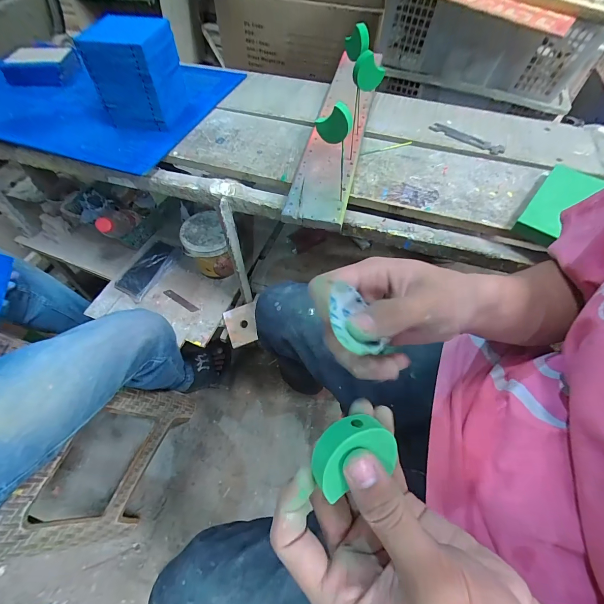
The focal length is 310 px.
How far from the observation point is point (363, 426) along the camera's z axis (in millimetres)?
146

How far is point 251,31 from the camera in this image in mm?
1134

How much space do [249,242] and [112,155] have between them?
0.365 meters

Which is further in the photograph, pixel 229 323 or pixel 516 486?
pixel 229 323

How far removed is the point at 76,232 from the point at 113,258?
0.152m

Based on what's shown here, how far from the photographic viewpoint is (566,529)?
9.17 inches

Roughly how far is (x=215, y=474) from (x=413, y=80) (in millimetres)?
1163

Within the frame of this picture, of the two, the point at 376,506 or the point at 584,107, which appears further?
the point at 584,107

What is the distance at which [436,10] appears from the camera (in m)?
0.660

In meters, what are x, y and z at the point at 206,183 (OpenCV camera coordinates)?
(-0.163, -0.202, 0.528)

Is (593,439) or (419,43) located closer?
(593,439)

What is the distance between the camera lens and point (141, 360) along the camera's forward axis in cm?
50.0

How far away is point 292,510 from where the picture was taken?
0.498 feet

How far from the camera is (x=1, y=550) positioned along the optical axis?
448 mm

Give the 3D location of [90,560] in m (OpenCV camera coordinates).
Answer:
(-0.518, 0.633, 0.760)

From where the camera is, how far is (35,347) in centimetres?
43.9

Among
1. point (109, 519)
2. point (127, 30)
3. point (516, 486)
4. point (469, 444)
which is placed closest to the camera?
point (516, 486)

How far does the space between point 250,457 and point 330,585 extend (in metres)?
0.778

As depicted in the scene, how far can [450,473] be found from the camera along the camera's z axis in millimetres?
299

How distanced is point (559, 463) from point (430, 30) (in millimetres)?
874

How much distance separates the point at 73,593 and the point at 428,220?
1125 mm

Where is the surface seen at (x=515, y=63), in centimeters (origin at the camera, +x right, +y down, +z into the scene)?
(51.5, -57.7, 74.9)

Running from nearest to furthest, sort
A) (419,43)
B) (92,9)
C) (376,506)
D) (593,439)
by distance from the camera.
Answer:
(376,506)
(593,439)
(419,43)
(92,9)
